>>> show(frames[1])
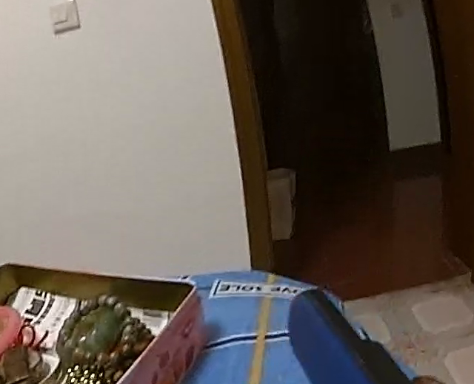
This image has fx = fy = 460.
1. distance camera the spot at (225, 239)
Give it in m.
Approx. 1.43 m.
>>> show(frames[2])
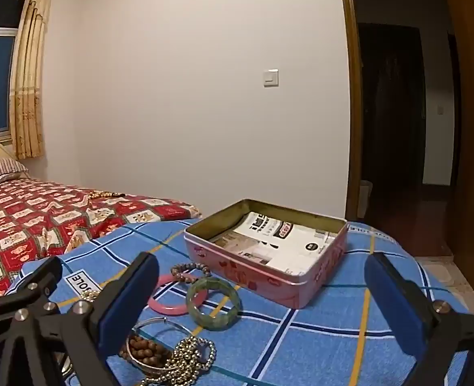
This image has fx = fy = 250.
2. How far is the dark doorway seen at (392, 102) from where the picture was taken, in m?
Approx. 2.31 m.
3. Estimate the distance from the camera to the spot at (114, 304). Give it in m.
Approx. 0.07 m.
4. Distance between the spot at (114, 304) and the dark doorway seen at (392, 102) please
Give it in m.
Approx. 3.09 m.
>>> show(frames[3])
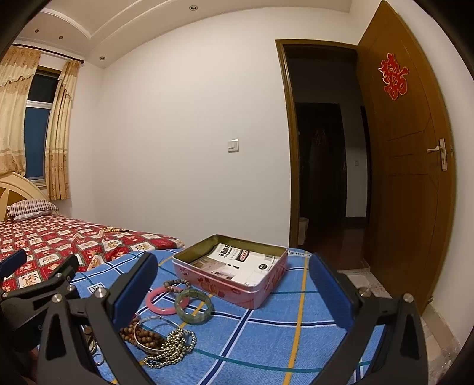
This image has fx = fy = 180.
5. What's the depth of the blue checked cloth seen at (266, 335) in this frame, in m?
Approx. 0.19 m.
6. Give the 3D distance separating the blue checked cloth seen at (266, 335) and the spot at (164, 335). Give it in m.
Approx. 0.14 m.
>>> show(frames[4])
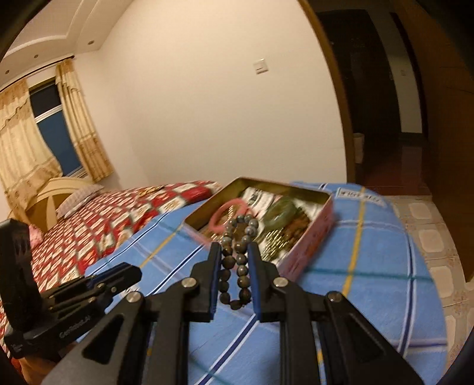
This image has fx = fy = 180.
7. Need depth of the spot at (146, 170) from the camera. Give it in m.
Approx. 2.26 m.
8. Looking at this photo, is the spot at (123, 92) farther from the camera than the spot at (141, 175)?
No.
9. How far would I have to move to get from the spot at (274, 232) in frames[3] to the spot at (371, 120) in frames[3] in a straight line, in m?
Approx. 1.36 m.
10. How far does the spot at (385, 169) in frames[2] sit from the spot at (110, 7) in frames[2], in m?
Approx. 3.43 m.
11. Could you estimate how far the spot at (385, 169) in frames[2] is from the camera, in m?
Approx. 2.55 m.
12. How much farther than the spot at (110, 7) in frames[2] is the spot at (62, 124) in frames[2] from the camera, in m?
Approx. 0.36 m.
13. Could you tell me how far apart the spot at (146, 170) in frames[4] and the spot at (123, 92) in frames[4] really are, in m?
Approx. 1.12 m.
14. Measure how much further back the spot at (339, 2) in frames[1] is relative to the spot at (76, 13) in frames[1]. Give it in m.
Approx. 1.55 m.
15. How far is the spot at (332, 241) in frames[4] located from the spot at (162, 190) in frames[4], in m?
Approx. 0.67 m.
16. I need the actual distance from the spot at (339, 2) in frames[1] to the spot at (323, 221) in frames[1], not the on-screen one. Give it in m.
Approx. 1.46 m.
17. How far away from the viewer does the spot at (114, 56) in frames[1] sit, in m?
Approx. 1.26 m.
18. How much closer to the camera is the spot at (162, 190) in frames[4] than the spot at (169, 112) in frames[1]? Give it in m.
0.60 m.
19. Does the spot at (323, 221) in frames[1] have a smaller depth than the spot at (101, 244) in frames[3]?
No.
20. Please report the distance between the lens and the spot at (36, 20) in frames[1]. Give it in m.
Approx. 1.21 m.
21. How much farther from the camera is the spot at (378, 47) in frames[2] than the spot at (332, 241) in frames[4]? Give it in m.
1.97 m.
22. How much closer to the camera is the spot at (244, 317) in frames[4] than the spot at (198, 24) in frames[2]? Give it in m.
1.17 m.
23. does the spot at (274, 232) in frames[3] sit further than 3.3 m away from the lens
No.
